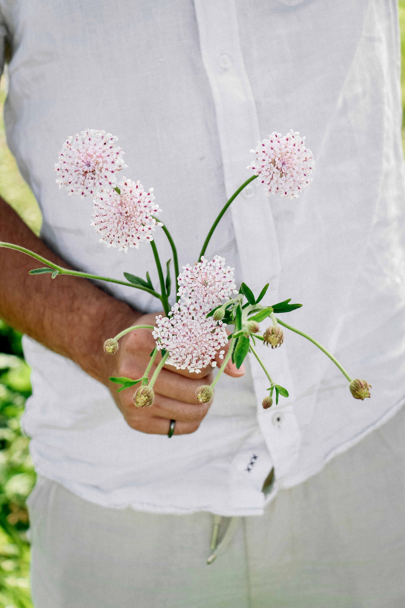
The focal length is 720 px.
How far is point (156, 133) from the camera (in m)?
0.67
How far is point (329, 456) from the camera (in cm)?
76.3
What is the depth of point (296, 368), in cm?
73.2
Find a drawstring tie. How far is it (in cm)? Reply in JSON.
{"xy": [224, 540], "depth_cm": 76.6}
